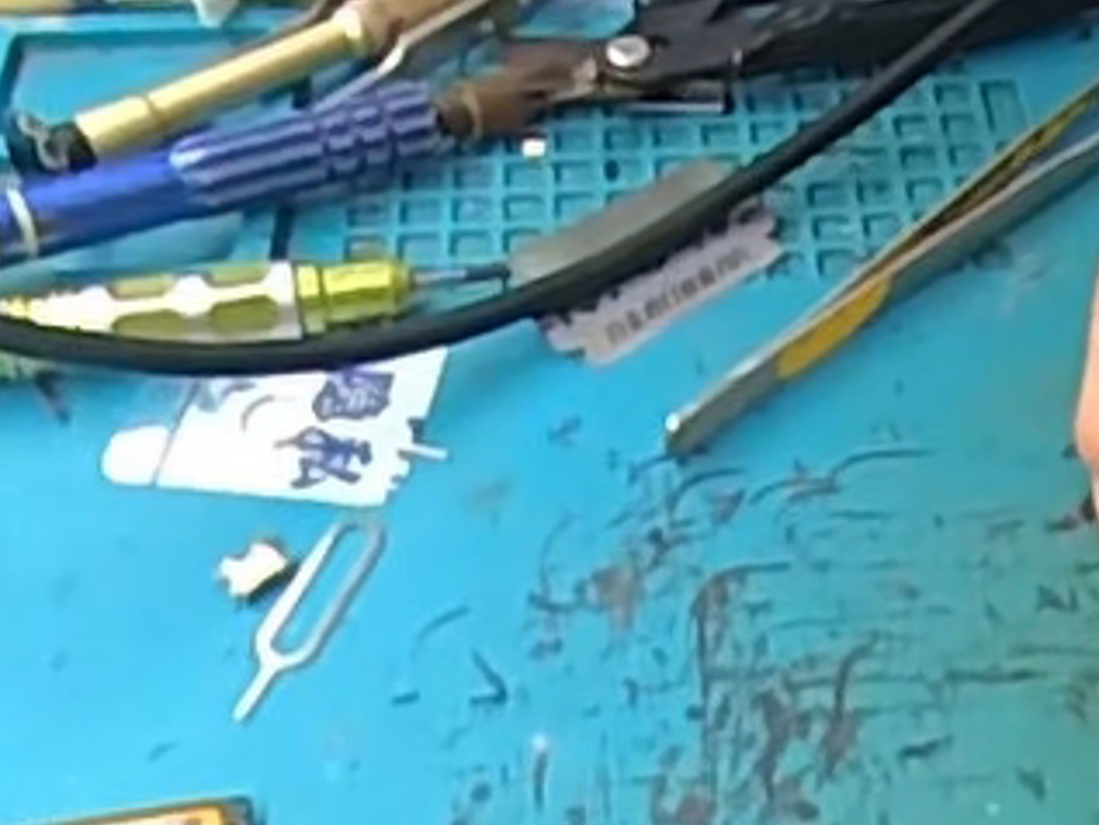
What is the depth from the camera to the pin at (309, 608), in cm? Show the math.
Edge pixels: (375, 516), (237, 722)
Physical size parallel to the image plane ≈ 3.2 cm
Size in pixels = √((375 - 237)² + (722 - 516)²) = 248 px
Focal length ≈ 1990 px
Depth = focal length × physical size / size in pixels = 1990 × 3.2 / 248 = 25.7 cm
